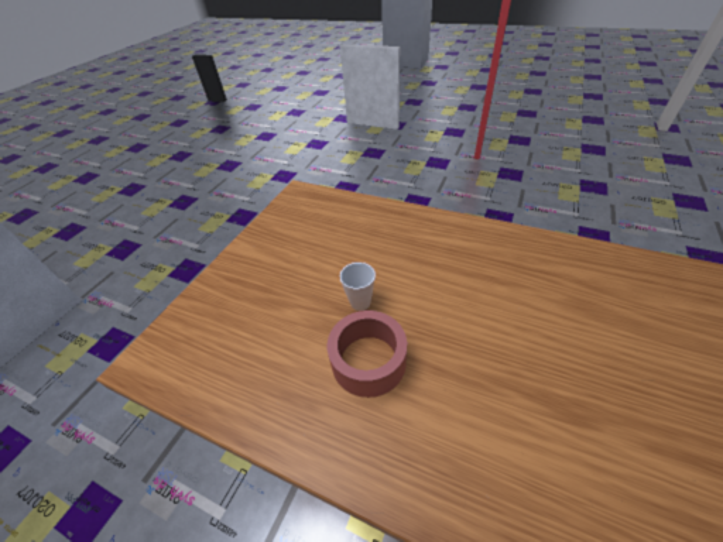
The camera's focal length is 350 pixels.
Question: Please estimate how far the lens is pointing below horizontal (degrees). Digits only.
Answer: 47

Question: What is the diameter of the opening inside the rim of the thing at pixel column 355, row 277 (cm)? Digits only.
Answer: 4.8

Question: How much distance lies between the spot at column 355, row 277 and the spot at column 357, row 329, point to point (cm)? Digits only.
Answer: 8.8

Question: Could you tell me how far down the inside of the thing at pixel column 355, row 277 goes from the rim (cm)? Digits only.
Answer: 5.8

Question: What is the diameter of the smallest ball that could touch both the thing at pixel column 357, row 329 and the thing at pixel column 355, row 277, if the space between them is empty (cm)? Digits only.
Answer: 2.9

